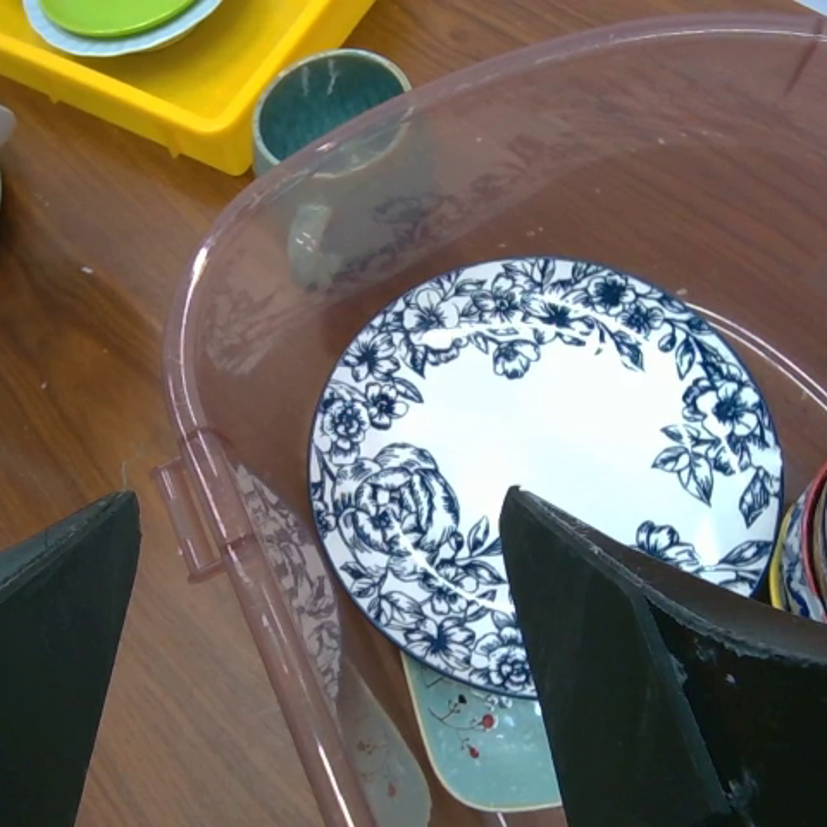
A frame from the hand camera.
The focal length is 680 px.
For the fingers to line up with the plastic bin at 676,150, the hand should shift 0.161 m to the right.
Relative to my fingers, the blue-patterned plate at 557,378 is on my right.
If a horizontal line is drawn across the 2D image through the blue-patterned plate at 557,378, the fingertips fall below it.
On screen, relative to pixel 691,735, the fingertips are higher.
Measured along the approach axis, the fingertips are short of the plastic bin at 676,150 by 0.208 m.
